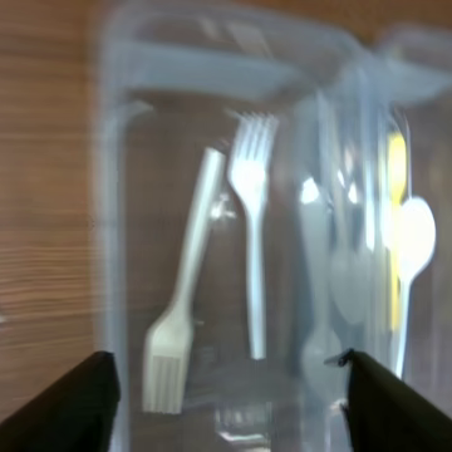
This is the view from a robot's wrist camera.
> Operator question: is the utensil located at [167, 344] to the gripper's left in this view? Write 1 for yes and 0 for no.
1
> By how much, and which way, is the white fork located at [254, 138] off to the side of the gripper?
1.4 centimetres right.
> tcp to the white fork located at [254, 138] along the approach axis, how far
Approx. 21.7 centimetres.
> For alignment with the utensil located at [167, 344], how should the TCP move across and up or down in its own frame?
4.4 centimetres left, 11.6 centimetres down.
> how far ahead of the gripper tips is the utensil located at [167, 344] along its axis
Approx. 13.7 centimetres.
